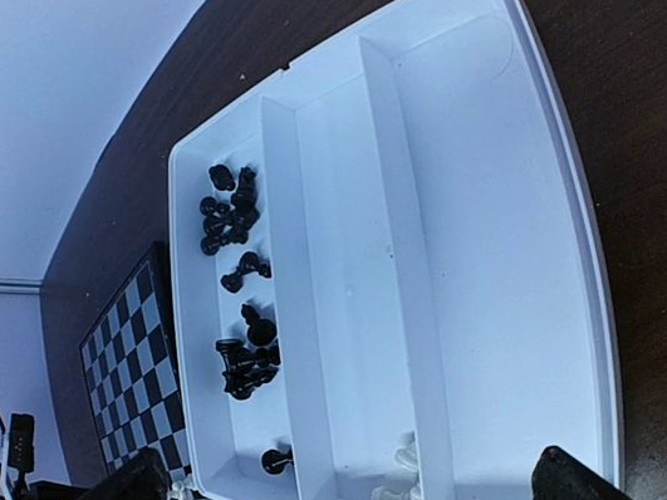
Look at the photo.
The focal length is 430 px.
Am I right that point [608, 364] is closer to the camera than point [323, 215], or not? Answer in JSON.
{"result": true}

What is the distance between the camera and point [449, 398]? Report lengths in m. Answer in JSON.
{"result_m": 0.196}

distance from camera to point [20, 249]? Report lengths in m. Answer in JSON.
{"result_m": 0.705}

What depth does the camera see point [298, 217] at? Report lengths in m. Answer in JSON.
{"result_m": 0.263}

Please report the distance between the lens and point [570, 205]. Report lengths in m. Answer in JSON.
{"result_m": 0.136}

